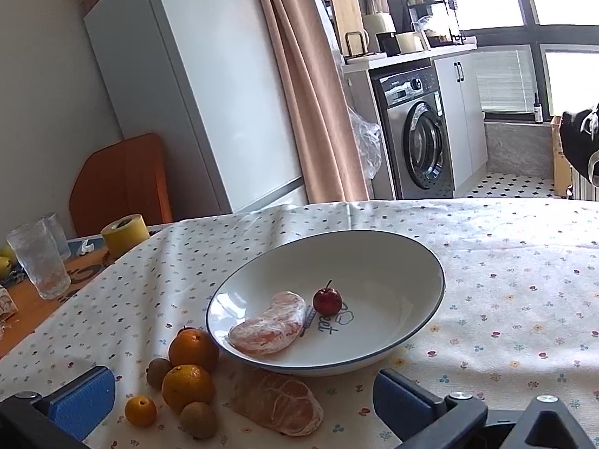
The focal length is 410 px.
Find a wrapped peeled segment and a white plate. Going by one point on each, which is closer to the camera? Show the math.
Wrapped peeled segment: at (278, 402), depth ≈ 26.4 cm
White plate: at (382, 273), depth ≈ 36.6 cm
Comparison: 26.4 < 36.6
Answer: wrapped peeled segment
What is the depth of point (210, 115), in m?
1.082
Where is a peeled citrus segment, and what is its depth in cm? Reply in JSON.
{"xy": [268, 330], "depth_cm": 31.5}
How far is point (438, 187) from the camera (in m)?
1.891
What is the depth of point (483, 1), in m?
1.835
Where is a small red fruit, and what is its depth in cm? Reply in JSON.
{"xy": [326, 300], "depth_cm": 34.6}
